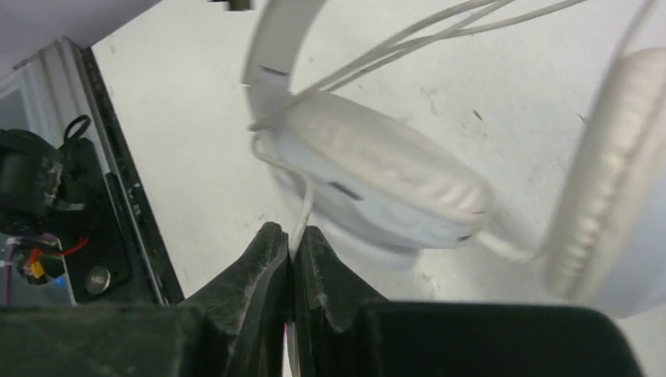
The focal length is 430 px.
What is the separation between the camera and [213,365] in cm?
4.9

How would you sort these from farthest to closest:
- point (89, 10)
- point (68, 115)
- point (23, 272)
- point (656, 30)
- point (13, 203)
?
1. point (89, 10)
2. point (68, 115)
3. point (23, 272)
4. point (656, 30)
5. point (13, 203)

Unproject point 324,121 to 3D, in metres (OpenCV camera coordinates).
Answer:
(-0.004, -0.026, 0.163)

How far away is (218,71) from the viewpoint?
51.5 cm

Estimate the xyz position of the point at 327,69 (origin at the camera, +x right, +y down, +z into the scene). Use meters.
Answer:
(-0.008, -0.136, 0.485)

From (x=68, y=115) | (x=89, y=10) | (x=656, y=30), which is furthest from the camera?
(x=89, y=10)

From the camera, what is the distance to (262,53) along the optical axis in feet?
0.644

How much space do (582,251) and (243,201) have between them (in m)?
0.360

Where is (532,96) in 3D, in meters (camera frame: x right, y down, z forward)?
(0.193, -0.089, 0.428)

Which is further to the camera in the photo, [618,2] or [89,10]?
[89,10]

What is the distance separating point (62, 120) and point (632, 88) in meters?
0.605

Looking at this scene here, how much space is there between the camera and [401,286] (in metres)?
0.393

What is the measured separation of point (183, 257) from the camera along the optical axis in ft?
1.451

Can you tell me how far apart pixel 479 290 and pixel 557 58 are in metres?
0.244

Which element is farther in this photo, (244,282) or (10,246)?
(10,246)

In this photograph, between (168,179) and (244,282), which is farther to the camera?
(168,179)

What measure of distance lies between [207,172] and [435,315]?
1.515ft

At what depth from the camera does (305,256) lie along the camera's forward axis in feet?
0.352

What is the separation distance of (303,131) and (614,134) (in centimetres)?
9.9

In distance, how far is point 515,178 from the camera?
0.405 meters

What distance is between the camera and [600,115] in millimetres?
134

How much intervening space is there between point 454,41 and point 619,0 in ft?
0.529

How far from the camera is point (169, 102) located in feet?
1.685
